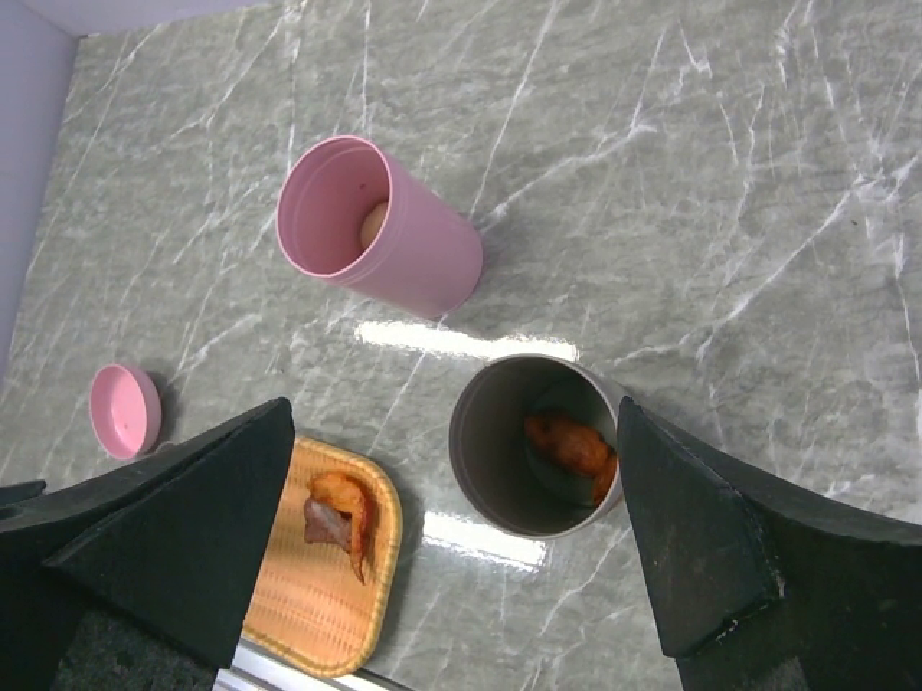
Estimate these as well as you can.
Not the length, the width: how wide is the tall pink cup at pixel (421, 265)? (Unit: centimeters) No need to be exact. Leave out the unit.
9
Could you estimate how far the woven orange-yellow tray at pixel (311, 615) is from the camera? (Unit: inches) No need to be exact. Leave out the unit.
21
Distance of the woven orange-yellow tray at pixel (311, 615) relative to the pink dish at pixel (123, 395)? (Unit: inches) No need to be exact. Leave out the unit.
14
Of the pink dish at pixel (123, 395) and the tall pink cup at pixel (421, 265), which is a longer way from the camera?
pink dish
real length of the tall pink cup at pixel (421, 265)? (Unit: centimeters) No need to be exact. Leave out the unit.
18
